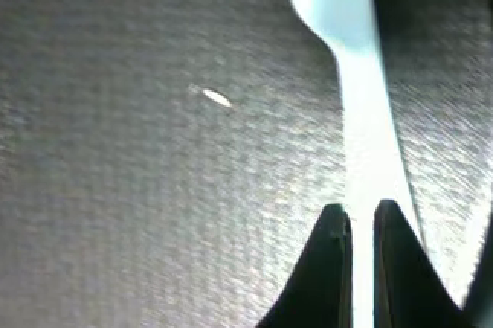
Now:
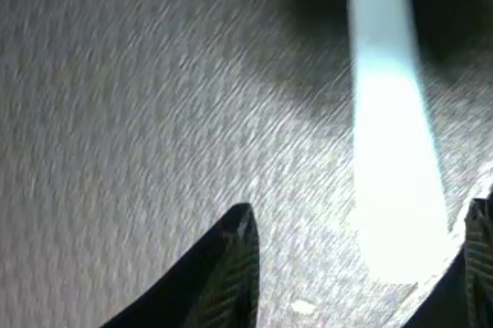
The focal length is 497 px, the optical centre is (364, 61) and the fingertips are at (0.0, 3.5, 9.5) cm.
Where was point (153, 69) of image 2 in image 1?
[182, 171]
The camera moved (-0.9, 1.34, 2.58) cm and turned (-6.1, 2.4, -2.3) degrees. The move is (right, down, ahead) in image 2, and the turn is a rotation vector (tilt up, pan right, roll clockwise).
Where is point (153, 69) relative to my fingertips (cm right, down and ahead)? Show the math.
Same point in image 1: (182, 171)
Lens distortion: small
With the camera's turn undone = (182, 171) rotated by (6.1, -2.4, 2.3) degrees = (158, 110)
Disparity in y = 110 - 69 = 41 px
Pixels from centre = 110 - 61 = 49 px
Depth = (focal length * move down - pixels from centre * move ahead) / disparity = (497 * 1.34 - 49 * 2.58) / 41 = (665.98 - 126.42) / 41 = 539.56 / 41 = 13.2 cm
Right of the camera = (x - centre x) * depth / focal length = (153 - 364) * 13.2 / 497 = -5.6 cm
Down from the camera = (y - centre y) * depth / focal length = (69 - 61) * 13.2 / 497 = 0.2 cm
From the fingertips = (right, down, depth) - fingertips = (-5.6, 0.2, 13.2) - (0.0, 3.5, 9.5) = (-5.6, -3.3, 3.7) cm
Between the fingers? no
